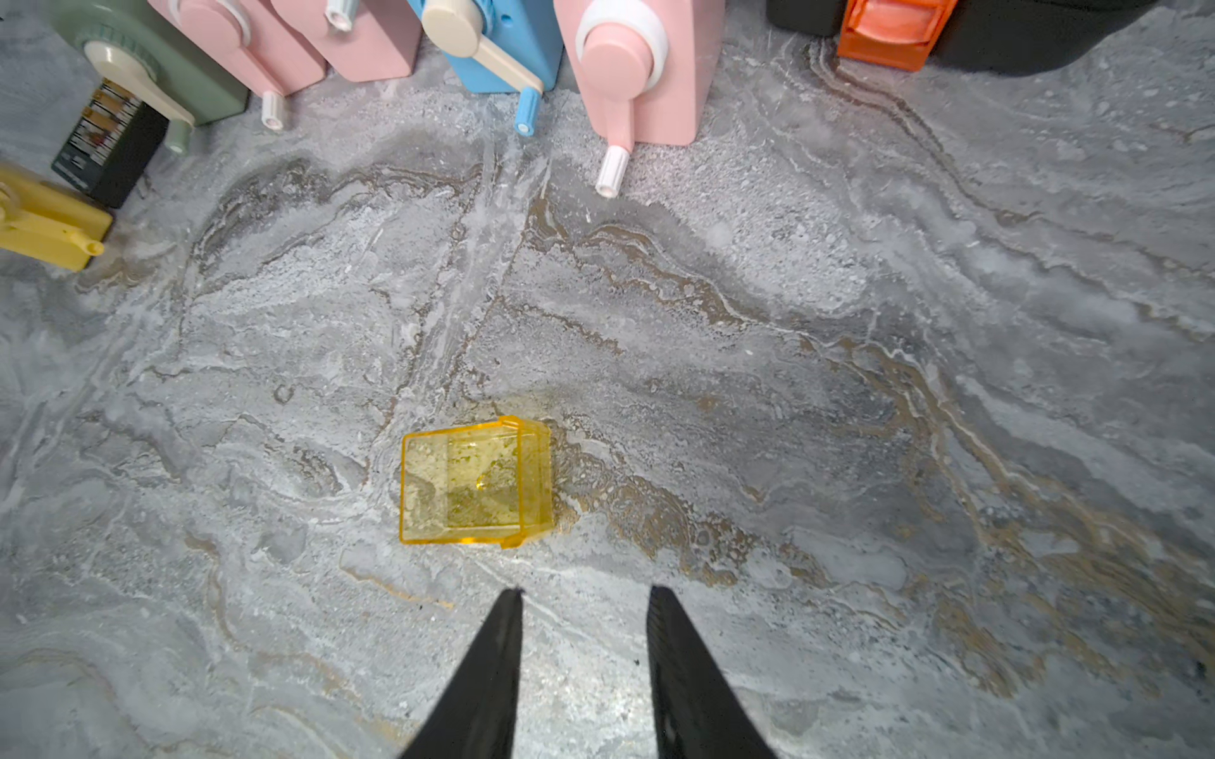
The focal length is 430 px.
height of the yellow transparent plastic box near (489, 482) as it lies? 1.8 centimeters.
